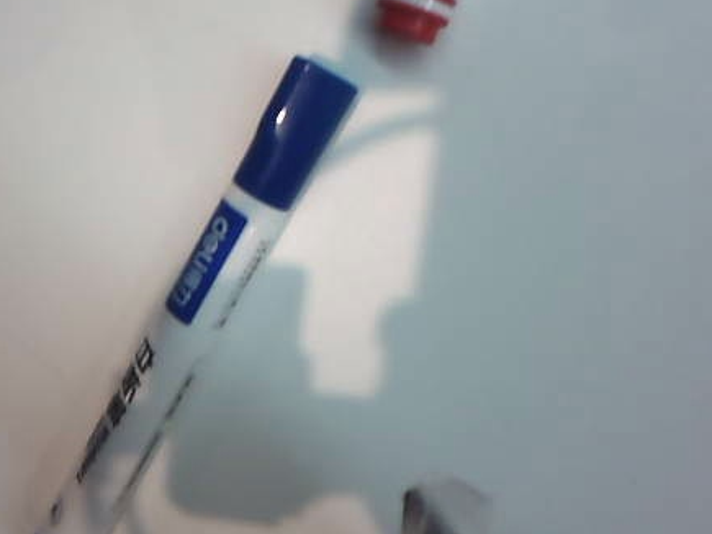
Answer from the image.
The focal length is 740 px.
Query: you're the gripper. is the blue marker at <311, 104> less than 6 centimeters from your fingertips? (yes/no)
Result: no
